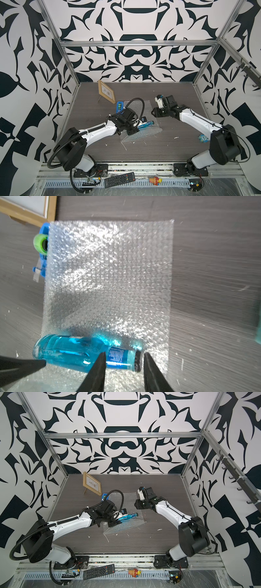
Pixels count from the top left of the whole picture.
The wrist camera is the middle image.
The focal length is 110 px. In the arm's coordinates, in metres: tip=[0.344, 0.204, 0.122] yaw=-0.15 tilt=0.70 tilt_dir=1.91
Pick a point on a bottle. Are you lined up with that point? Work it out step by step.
Bottle: pixel (70, 350)
Where the gripper would land, going straight down: (150, 334)
Gap right in the image: about -0.135 m
Gap up in the image: about -0.029 m
Image right, in the arm's axes = (cos(yaw), sin(yaw)) = (cos(-0.15), sin(-0.15)) = (0.989, -0.149)
Image up, in the arm's axes = (-sin(yaw), cos(yaw)) = (0.149, 0.989)
Move = gap right * image right + gap up * image up = -0.135 * (0.989, -0.149) + (-0.029) * (0.149, 0.989) = (-0.138, -0.009) m
Goal = tip + move = (0.344, 0.204) + (-0.138, -0.009) = (0.206, 0.195) m
Distance to move = sqrt((-0.138)^2 + (-0.009)^2) = 0.138 m
Lined up (within 0.02 m)? 0.138 >= 0.02, so no
